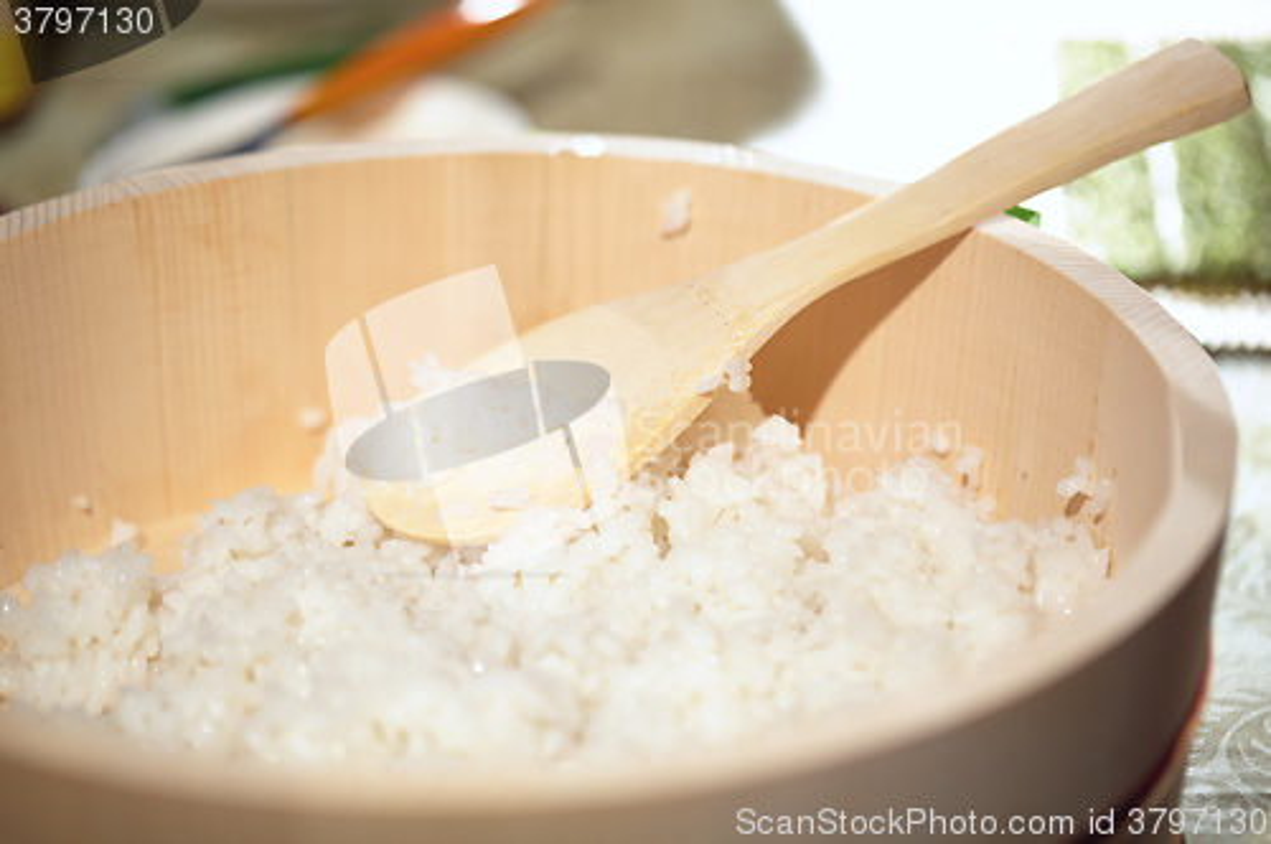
Question: What's the distance from my viewpoint to the paddle handle @ (x=995, y=179)? Measure in centimetres.
Answer: Around 39.0 cm.

Question: Give me the range from the camera to the wooden rice paddle @ (x=817, y=263). Measure in centimetres.
Answer: 40.1 cm.

Question: As seen in the photo, which lies farther from the camera: the spot at (x=316, y=296) or the spot at (x=537, y=570)?
Answer: The spot at (x=316, y=296) is deeper.

Question: Work out how far the spot at (x=931, y=359) is from the camera's viewpoint. Measure in centimetres.
Answer: 41.2 cm, roughly.

Question: What is the direct line distance between the paddle handle @ (x=995, y=179) and the wooden rice paddle @ (x=817, y=263)? Measure in centimetres.
Answer: Around 4.4 cm, point to point.

Question: Find the depth of the spot at (x=418, y=466). Measure in centimetres.
Answer: I'd estimate 39.9 cm.

Question: I'm wondering how far the spot at (x=537, y=570) is from the spot at (x=931, y=359). Measure in centimetres.
Answer: Somewhere around 10.9 cm.

